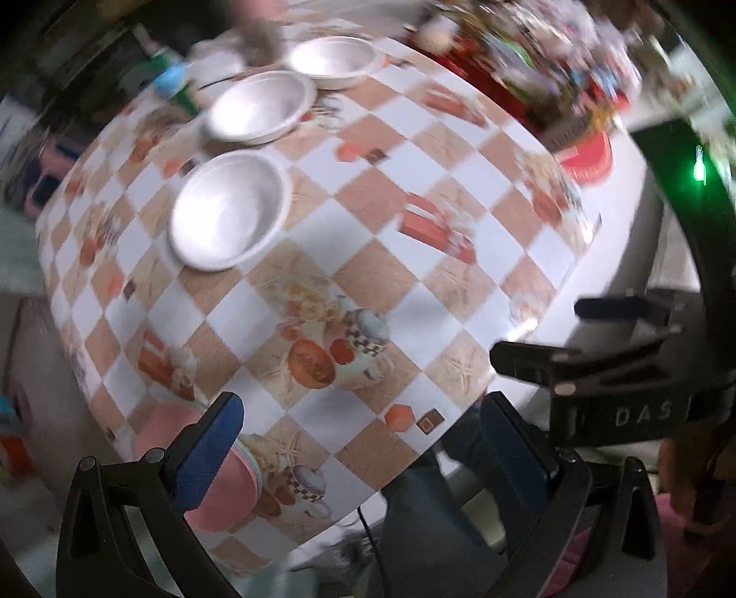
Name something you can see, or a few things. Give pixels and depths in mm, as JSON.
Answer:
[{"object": "pink plates", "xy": [230, 491], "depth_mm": 213}]

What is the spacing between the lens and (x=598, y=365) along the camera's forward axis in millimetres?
83

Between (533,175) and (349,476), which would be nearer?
(349,476)

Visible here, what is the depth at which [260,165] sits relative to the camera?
0.802ft

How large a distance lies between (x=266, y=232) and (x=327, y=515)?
0.297 meters

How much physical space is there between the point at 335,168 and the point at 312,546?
3.528ft

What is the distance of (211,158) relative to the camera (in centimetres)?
28.3

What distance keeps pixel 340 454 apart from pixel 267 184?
28.5 centimetres

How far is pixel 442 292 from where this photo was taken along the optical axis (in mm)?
279

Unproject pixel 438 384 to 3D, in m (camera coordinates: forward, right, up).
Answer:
(0.269, 0.077, -0.071)

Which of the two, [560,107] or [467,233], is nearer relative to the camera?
[467,233]

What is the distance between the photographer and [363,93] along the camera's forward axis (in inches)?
11.78

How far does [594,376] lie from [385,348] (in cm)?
20.4

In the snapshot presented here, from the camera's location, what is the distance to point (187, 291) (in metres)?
0.268

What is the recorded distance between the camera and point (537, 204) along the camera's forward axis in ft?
0.955

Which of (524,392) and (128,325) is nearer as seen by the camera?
(128,325)

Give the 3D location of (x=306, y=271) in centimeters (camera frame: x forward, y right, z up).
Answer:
(27.5, -5.5, 4.1)

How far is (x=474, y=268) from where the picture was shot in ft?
0.928
